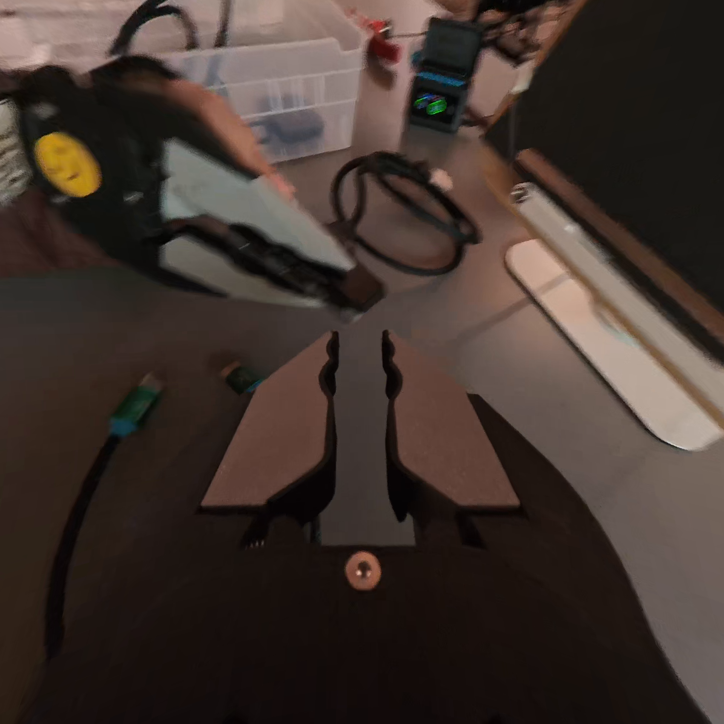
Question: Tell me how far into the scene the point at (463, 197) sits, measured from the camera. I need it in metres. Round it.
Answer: Close to 0.35m.

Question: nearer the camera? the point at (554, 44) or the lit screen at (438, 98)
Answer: It's the point at (554, 44).

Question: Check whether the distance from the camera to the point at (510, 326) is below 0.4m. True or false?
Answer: true

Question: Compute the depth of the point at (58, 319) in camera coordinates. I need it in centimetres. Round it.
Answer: I'd say 24cm.

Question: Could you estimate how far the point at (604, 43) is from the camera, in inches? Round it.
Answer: I'd estimate 7in.

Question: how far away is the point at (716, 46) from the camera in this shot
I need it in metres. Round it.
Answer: 0.15m.

